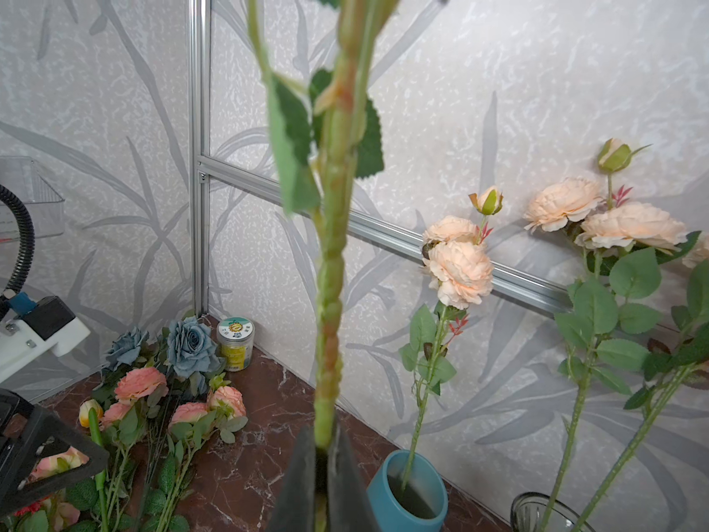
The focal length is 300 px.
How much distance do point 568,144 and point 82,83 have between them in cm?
73.3

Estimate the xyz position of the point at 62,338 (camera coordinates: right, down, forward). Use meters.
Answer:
(-0.272, 0.063, 0.245)

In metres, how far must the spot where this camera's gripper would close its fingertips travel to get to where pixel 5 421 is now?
0.277

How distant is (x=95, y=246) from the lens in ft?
1.796

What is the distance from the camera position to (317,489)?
7.6 cm

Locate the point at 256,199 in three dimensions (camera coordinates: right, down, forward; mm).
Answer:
(-223, -138, 647)

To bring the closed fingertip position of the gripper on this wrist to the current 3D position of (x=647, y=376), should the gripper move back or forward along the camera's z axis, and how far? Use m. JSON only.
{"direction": "forward", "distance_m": 0.229}

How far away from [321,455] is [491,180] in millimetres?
450

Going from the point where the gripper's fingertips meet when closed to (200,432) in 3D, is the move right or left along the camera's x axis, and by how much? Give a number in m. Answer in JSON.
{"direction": "left", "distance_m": 0.253}

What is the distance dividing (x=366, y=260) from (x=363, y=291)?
6.1 centimetres

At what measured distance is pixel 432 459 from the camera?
613 millimetres

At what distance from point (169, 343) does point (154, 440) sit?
154 millimetres

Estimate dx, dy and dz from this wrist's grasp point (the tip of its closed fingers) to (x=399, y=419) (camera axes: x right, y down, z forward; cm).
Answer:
(9.9, 24.5, 53.7)

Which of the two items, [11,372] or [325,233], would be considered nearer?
[325,233]

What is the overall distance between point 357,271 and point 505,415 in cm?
33.8

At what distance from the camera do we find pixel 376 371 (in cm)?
62.8

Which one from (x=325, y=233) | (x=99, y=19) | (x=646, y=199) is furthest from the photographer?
(x=99, y=19)

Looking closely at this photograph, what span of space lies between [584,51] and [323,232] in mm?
459

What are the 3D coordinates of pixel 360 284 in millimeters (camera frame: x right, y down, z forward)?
(7, 34, 592)

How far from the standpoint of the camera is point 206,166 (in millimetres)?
648

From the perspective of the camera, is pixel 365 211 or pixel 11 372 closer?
pixel 11 372

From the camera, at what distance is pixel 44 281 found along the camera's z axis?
19.26 inches

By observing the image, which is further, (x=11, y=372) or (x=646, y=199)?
(x=646, y=199)

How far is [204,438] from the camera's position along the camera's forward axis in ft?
1.623

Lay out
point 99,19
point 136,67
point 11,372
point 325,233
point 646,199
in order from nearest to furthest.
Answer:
point 325,233, point 11,372, point 646,199, point 99,19, point 136,67

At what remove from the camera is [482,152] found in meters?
0.445

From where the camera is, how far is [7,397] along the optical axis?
0.716 feet
